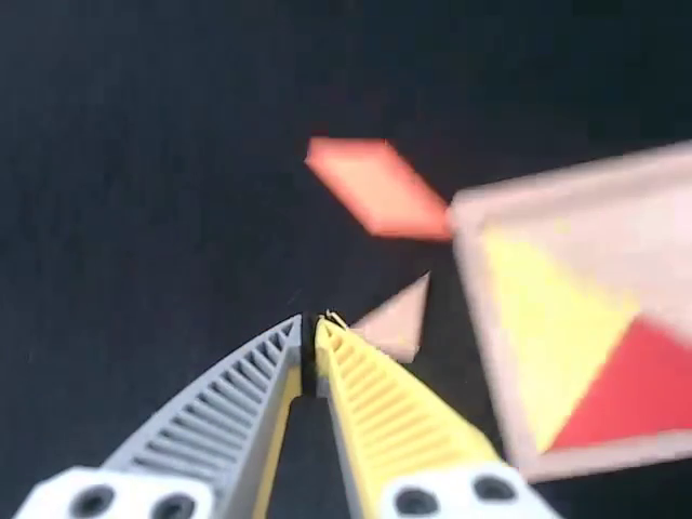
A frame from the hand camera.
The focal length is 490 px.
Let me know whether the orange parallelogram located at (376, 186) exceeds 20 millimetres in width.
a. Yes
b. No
a

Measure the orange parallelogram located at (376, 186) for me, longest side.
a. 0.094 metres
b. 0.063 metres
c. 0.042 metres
b

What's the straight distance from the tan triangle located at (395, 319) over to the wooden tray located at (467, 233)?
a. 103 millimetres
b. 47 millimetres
b

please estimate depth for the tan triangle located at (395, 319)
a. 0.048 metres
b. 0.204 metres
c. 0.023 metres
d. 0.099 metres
b

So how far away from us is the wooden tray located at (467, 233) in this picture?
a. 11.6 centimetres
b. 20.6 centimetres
b

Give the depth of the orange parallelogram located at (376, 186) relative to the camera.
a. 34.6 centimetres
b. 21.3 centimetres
b

